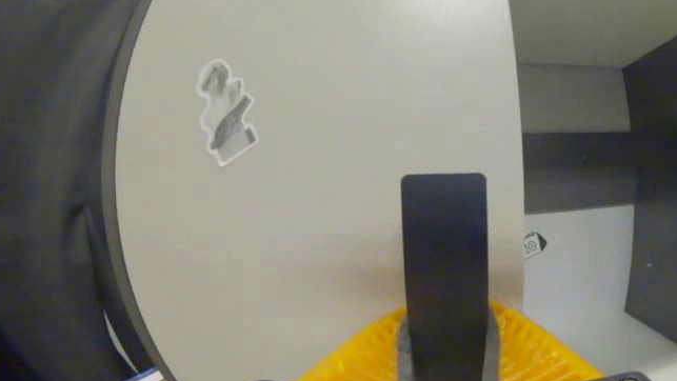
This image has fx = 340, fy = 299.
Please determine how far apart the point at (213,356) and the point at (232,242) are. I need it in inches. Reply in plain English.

Best guess: 4.0 in.

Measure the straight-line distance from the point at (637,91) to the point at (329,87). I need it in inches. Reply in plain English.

Straight line: 18.4 in.

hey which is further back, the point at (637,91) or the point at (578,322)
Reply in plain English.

The more distant is the point at (578,322).

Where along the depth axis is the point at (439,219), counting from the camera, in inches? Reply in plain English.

Depth: 4.6 in.

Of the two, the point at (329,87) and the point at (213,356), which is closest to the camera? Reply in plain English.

It's the point at (329,87).

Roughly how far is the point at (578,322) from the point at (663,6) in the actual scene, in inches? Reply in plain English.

Looks like 20.9 in.

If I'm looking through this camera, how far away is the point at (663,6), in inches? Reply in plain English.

It's roughly 6.4 in from the lens.

